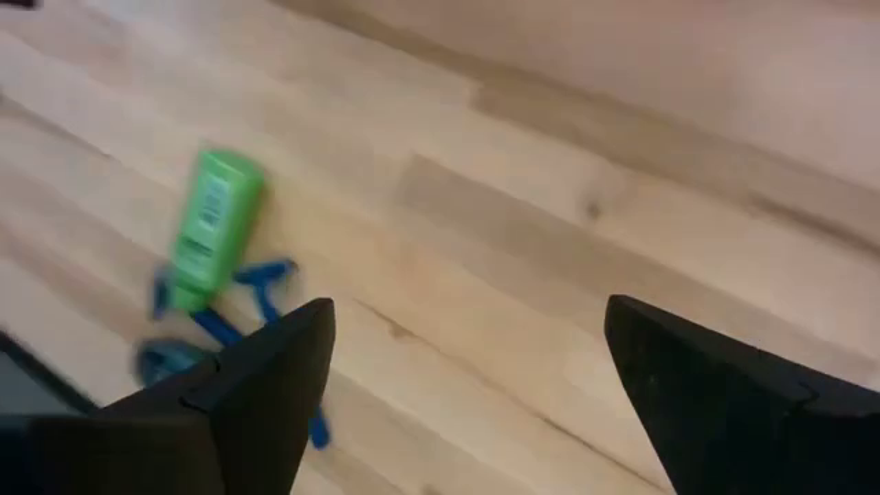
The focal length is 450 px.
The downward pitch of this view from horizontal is 69 deg.
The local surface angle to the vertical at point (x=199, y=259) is 75 deg.
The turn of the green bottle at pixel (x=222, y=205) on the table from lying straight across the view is 67 deg.
